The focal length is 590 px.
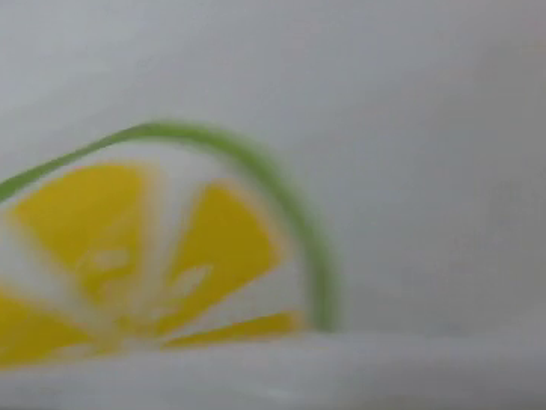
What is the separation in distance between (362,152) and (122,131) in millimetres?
116

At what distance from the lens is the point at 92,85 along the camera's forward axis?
1.011 ft

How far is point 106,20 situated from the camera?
0.312 metres

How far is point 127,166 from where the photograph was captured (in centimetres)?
29.3

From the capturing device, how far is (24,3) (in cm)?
32.5

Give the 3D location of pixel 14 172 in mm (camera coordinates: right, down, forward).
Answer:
(-125, -15, 311)

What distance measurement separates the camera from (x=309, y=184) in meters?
0.272

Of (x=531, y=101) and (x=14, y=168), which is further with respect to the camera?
(x=14, y=168)

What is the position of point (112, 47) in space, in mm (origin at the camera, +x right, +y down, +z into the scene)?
(-77, -76, 309)

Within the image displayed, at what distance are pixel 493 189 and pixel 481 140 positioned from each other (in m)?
0.022

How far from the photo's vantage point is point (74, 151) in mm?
304

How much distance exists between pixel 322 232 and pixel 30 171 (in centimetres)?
14.8

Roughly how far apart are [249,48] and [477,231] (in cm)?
13.6

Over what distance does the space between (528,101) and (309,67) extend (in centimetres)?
10.1

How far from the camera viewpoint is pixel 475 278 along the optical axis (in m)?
0.249

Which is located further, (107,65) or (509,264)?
(107,65)

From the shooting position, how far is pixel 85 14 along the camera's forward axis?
0.315m

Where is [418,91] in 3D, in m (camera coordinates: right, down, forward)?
(0.066, -0.052, 0.266)

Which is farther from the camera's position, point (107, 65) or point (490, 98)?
point (107, 65)

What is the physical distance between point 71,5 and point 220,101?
9.5cm

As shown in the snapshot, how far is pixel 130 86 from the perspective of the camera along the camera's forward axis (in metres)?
0.302
